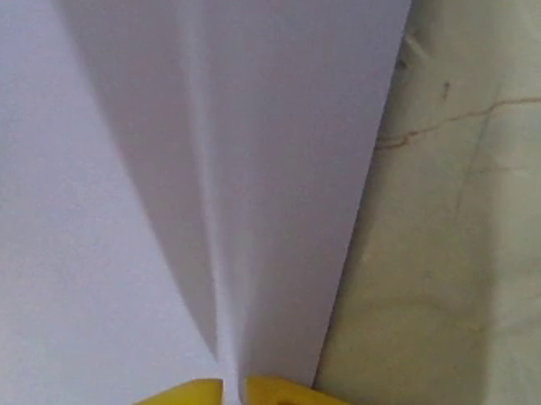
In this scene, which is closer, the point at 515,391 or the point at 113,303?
the point at 515,391

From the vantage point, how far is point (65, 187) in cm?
11.3

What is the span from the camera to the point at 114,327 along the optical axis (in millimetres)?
114

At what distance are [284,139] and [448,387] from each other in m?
0.03

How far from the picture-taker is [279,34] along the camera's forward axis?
2.95 inches

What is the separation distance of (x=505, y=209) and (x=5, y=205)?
4.04 inches

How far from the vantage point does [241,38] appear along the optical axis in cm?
7.9

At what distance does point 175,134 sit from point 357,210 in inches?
1.19

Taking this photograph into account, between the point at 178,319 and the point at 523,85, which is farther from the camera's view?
the point at 178,319

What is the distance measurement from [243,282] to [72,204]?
0.135ft

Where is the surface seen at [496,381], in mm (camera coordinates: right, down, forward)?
(24, 19, 70)

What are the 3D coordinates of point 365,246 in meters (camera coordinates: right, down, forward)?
(0.011, 0.005, 0.076)

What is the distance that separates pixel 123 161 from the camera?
10.0cm

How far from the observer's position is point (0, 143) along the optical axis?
0.13 metres

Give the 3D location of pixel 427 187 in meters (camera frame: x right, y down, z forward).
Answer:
(0.017, -0.002, 0.069)

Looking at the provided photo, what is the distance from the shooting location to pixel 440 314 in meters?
0.07

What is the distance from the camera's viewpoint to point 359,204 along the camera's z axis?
7.5 cm

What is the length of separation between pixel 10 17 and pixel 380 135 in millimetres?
77

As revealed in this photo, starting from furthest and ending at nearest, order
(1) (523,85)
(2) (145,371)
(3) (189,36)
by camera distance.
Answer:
(2) (145,371)
(3) (189,36)
(1) (523,85)

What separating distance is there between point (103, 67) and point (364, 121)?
4.7 cm

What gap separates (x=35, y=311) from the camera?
0.13 m

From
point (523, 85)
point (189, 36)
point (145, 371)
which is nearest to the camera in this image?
point (523, 85)
